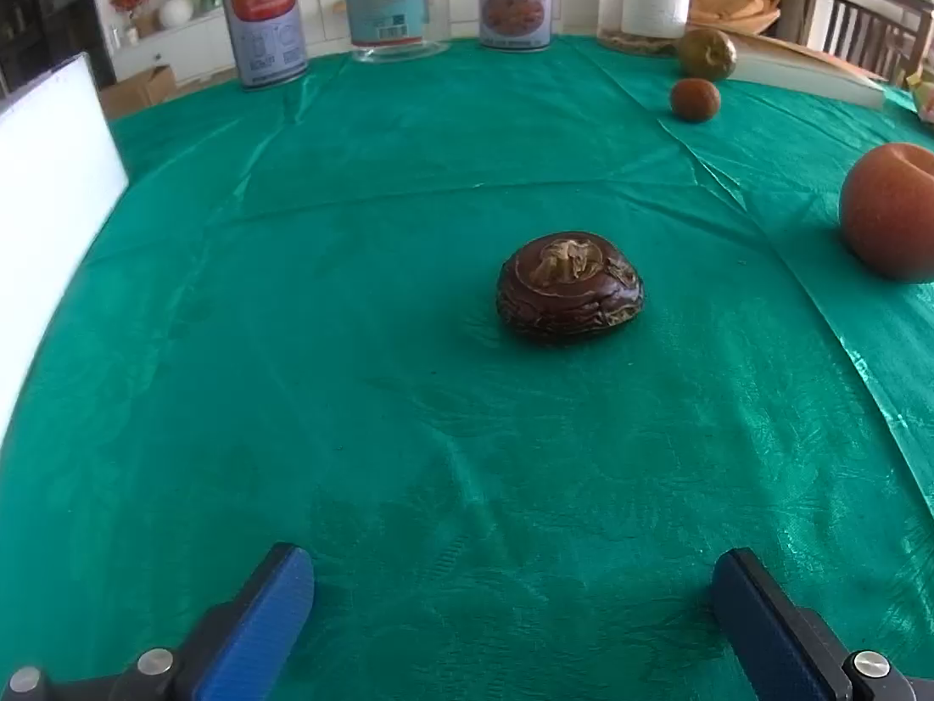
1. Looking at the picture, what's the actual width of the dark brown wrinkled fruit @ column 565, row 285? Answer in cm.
4.3 centimeters or so.
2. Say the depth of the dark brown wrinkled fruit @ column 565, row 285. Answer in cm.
I'd estimate 14.6 centimeters.
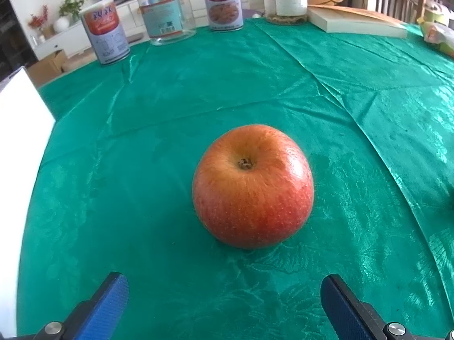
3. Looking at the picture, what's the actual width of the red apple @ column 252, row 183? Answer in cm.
6.1 centimeters or so.
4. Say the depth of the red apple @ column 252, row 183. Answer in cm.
I'd estimate 10.9 centimeters.
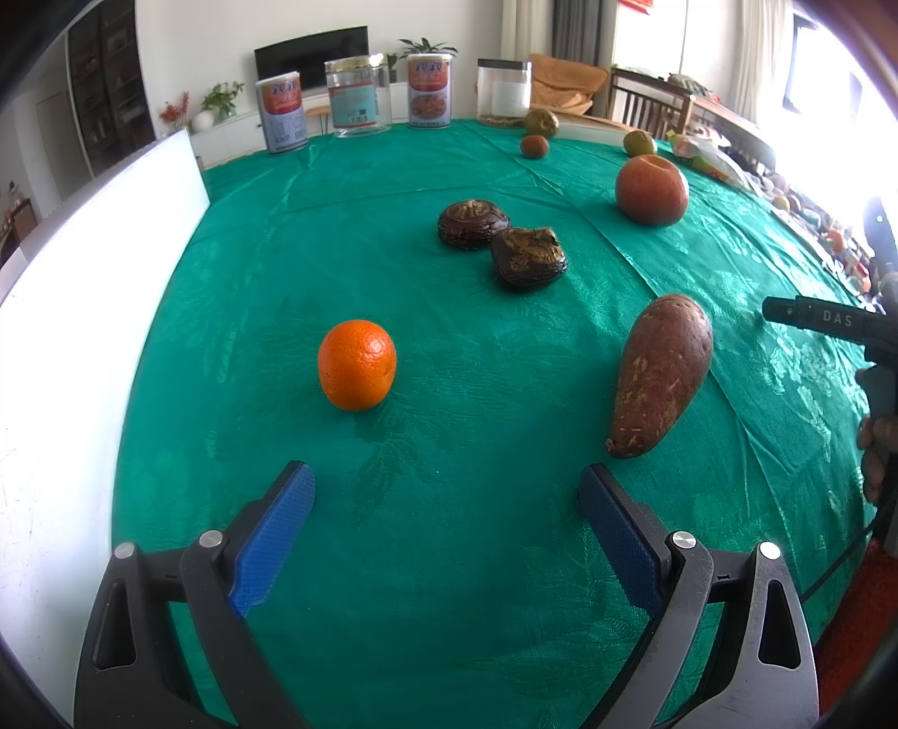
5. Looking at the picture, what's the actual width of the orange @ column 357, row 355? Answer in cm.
2.8 centimeters or so.
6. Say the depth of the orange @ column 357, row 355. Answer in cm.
I'd estimate 11.5 centimeters.
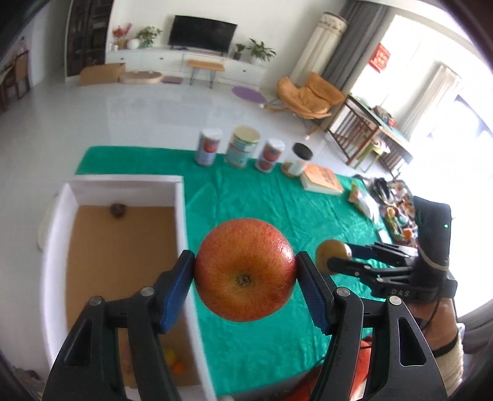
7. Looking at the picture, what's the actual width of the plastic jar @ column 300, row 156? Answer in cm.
7.8 centimeters or so.
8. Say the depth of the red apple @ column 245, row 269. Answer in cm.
I'd estimate 9.5 centimeters.
